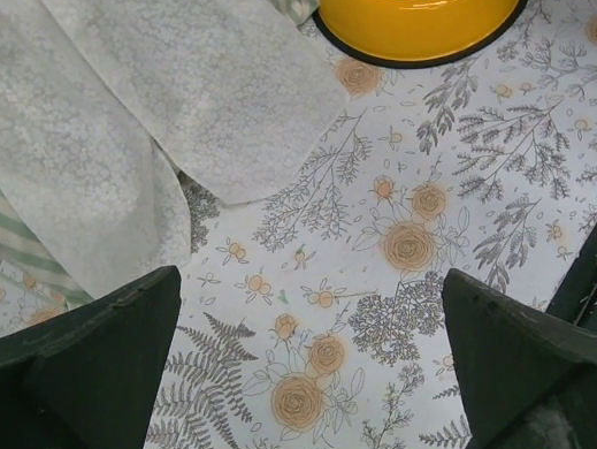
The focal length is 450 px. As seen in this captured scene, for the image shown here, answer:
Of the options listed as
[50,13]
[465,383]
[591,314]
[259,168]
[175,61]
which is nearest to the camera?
[465,383]

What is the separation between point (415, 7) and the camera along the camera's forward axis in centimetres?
37.4

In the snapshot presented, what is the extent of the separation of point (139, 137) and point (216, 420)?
220mm

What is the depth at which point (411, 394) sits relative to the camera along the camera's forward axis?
1.052ft

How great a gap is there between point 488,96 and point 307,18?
195 millimetres

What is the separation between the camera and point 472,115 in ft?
1.23

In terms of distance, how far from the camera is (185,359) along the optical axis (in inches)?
14.42

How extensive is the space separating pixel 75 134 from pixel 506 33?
1.200ft

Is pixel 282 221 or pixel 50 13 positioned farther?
pixel 282 221

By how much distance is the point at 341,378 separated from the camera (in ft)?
1.10

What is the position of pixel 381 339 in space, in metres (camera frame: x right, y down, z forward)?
(0.063, 0.086, 0.337)

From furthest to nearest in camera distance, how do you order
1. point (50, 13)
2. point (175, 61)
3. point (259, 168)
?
1. point (259, 168)
2. point (175, 61)
3. point (50, 13)

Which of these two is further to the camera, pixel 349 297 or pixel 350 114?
pixel 350 114

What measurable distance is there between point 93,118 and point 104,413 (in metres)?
0.24

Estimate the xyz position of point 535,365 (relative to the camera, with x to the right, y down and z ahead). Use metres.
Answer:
(0.046, 0.027, 0.085)

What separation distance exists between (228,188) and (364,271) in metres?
0.13

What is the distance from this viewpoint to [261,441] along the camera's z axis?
13.14 inches

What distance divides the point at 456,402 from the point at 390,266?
0.354 ft

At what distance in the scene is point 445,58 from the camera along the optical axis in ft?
1.30

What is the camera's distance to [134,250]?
35.3 centimetres

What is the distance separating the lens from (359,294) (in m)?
0.35

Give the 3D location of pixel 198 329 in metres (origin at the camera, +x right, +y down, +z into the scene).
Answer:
(-0.082, 0.087, 0.372)

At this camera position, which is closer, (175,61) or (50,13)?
(50,13)
